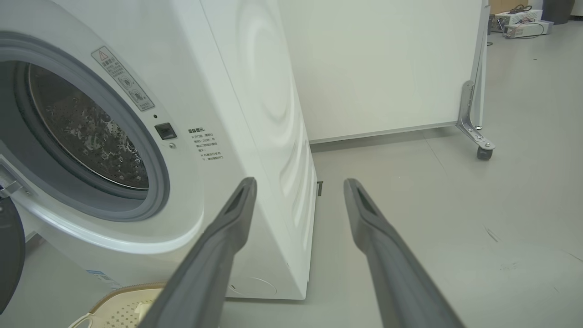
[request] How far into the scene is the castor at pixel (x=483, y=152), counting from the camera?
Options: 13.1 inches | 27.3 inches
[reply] 27.3 inches
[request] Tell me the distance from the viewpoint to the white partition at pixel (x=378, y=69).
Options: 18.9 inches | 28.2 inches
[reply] 28.2 inches
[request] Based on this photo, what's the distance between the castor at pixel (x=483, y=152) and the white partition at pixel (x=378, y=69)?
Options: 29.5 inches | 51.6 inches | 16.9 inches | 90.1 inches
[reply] 16.9 inches
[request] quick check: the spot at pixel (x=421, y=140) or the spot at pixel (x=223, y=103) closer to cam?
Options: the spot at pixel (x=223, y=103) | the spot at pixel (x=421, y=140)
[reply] the spot at pixel (x=223, y=103)
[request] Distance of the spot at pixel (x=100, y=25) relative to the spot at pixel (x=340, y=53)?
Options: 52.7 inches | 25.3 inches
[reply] 25.3 inches
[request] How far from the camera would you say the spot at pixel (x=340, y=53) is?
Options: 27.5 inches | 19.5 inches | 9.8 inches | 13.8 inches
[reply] 27.5 inches
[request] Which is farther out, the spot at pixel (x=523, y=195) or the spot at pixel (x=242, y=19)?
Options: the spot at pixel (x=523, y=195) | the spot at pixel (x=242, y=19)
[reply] the spot at pixel (x=523, y=195)
